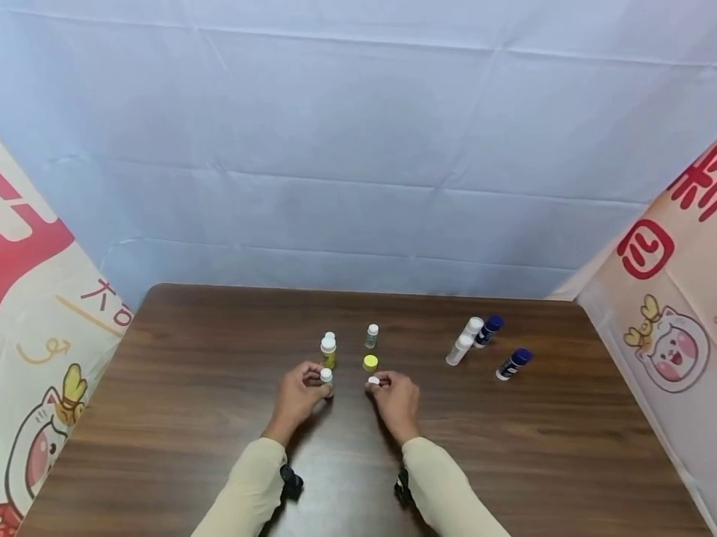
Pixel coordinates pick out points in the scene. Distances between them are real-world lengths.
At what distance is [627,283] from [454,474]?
0.52m

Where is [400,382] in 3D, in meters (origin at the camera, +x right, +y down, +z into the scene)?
(0.067, 0.208, 0.594)

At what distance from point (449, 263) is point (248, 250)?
16.67 inches

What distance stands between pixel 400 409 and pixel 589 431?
14.31 inches

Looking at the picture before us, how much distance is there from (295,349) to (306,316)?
0.12 metres

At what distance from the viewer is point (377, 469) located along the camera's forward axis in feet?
1.90

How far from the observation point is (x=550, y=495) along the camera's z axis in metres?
0.56

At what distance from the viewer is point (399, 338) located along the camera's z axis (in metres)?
0.78

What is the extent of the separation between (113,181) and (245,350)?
438 millimetres

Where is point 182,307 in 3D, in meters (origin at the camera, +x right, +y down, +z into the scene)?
(-0.429, 0.105, 0.837)

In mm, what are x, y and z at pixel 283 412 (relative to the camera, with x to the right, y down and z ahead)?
(-114, 242, 531)

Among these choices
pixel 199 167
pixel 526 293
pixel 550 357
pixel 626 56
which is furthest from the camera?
pixel 526 293

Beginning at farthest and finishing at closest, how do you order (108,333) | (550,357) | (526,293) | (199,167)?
(526,293)
(550,357)
(108,333)
(199,167)

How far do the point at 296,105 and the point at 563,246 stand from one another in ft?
1.82

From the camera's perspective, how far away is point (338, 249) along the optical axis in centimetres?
72.4

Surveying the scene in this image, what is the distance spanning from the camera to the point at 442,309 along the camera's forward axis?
864 millimetres

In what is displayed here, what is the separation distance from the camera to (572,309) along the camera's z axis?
88.6 cm

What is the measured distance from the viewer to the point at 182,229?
0.69m

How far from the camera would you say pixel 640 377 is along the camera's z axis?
69.0 centimetres

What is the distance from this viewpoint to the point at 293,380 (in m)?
0.57

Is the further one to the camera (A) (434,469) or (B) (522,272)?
(B) (522,272)

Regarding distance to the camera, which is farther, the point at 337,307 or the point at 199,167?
the point at 337,307

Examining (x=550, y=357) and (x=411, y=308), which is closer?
(x=550, y=357)
